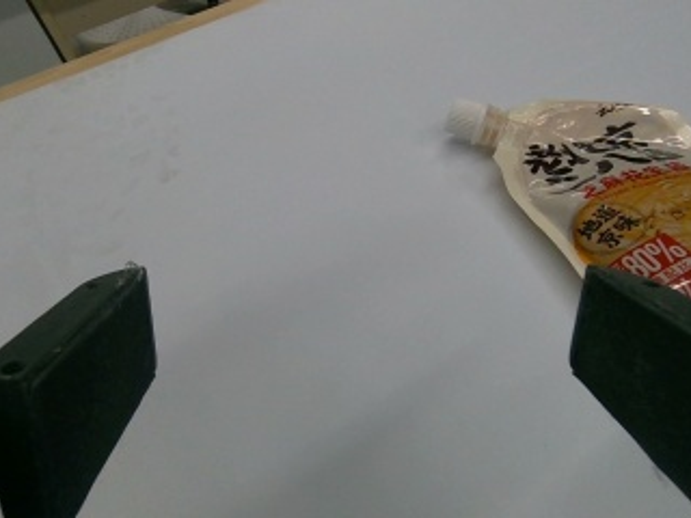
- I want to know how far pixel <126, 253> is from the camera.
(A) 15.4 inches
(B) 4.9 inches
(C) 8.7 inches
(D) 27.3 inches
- C
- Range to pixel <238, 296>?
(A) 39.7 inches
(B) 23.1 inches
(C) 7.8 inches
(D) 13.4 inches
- C
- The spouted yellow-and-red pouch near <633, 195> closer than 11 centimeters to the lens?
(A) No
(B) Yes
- A
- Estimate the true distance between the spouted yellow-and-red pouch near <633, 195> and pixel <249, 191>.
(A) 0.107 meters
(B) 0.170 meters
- B
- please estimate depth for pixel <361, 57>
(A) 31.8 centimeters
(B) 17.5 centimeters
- A
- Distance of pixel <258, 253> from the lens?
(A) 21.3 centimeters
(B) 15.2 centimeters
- A
